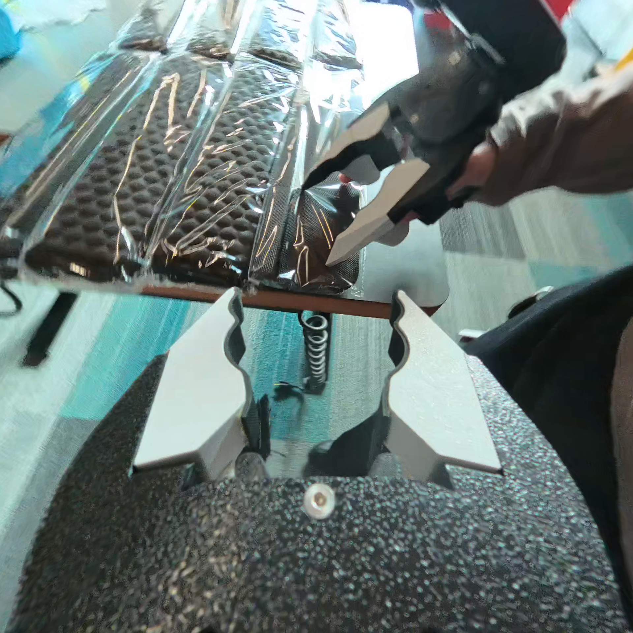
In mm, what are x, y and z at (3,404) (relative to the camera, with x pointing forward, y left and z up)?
(907, 1071, -300)

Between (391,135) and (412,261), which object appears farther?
(412,261)

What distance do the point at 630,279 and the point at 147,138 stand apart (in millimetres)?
488

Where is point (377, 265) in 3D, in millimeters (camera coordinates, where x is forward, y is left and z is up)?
(265, -61, 51)

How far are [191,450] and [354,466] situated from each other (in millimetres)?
687

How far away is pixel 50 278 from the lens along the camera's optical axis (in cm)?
23.0

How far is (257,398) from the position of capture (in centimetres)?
96.0

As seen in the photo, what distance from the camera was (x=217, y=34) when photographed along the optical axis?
1.352 ft

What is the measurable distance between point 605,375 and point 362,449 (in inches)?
19.10

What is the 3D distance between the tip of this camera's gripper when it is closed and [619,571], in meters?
0.257

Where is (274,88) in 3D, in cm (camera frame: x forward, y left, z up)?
(35.7, 5.6, 30.7)

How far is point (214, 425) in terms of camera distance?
0.067 m

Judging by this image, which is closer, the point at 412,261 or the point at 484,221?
the point at 412,261

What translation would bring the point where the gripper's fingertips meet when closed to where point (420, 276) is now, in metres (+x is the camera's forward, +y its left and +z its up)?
(0.109, -0.102, 0.024)

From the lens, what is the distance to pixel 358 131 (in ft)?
0.742

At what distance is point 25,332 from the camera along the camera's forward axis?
3.342 ft

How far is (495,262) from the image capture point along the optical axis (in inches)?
51.26

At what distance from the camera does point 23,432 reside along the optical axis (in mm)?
874

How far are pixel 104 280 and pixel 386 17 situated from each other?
2.421ft

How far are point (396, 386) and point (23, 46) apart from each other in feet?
2.409

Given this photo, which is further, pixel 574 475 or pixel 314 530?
pixel 574 475

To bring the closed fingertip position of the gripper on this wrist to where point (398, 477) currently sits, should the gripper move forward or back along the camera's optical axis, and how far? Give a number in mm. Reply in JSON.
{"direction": "back", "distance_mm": 95}

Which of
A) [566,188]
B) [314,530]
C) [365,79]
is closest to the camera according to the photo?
[314,530]

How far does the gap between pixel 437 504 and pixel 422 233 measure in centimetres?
28.3

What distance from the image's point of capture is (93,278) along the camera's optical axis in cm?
22.9

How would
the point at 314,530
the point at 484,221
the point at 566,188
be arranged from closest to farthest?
the point at 314,530, the point at 566,188, the point at 484,221

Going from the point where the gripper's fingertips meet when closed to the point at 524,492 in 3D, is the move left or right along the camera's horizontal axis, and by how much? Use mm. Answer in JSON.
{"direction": "right", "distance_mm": 43}
